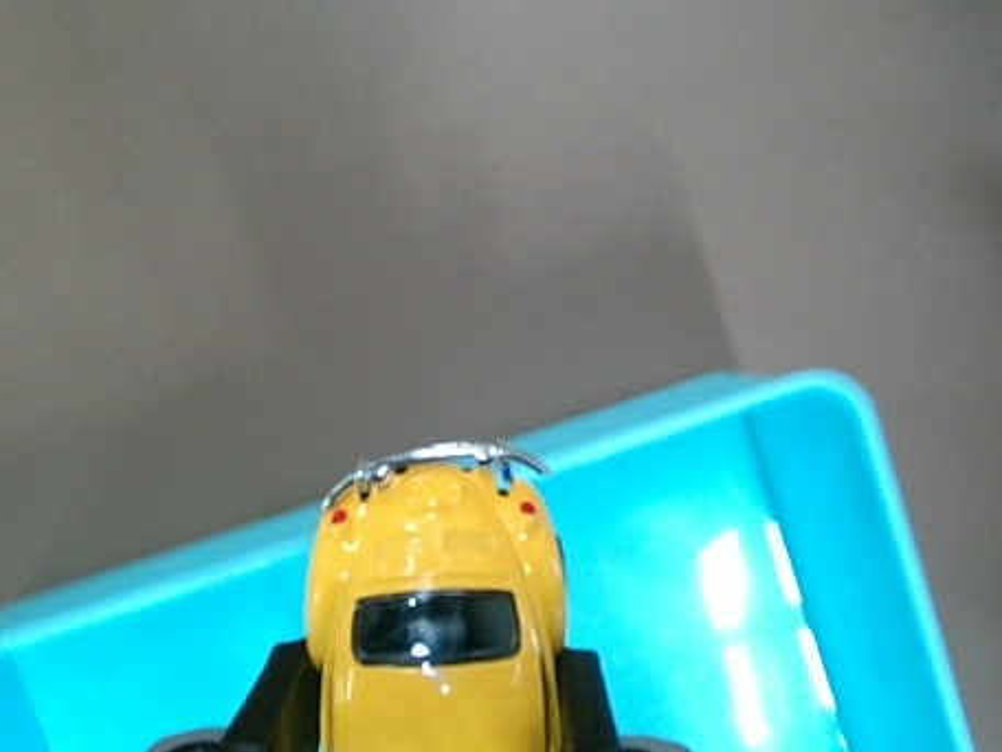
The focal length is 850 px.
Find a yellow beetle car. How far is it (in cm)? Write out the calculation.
Location: (436, 581)
Endpoints: (321, 676), (554, 676)
Span in the image = 554 - 321 = 233 px
Real span ≈ 3.8 cm
Distance from the camera = focal length × real span / span in the image = 850 × 3.8 / 233 = 13.9 cm
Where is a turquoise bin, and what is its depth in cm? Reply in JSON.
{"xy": [752, 607], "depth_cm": 31.5}
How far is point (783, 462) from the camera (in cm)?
28.4
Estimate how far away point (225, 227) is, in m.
0.308
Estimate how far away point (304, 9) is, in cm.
29.7
